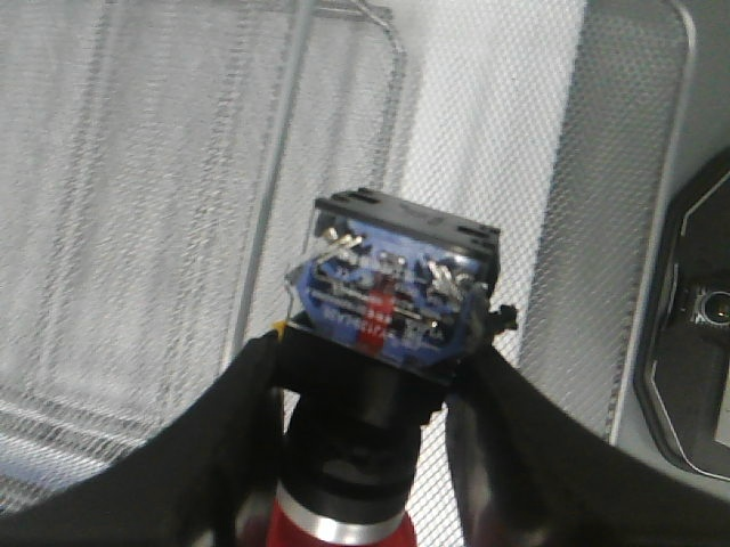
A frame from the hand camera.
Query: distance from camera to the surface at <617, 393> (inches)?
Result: 13 in
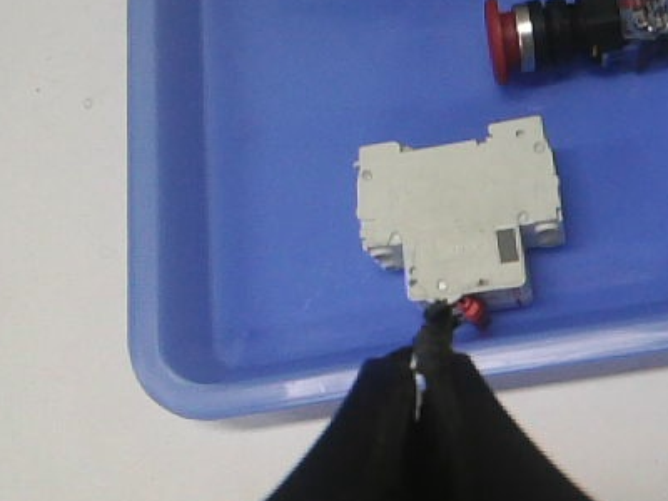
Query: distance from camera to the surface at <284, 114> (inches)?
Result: 15 in
